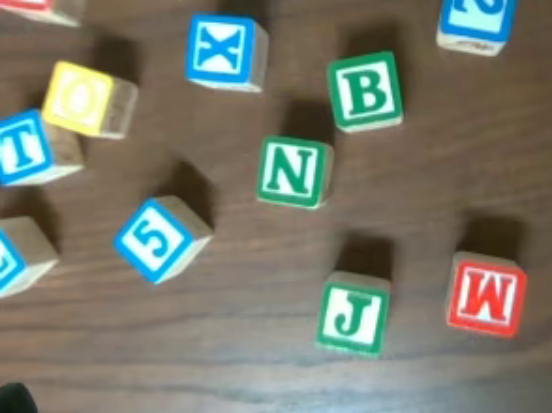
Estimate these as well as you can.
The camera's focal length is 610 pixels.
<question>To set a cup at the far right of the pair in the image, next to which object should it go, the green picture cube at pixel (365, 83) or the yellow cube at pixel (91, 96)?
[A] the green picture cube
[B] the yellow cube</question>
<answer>[A]</answer>
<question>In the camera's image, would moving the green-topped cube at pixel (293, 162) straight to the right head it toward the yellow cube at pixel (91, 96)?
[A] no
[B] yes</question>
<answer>[A]</answer>
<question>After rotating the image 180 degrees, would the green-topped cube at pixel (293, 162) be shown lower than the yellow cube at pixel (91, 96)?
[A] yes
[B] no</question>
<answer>[B]</answer>
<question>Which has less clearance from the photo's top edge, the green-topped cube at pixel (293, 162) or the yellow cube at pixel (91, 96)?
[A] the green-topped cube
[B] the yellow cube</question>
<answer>[B]</answer>
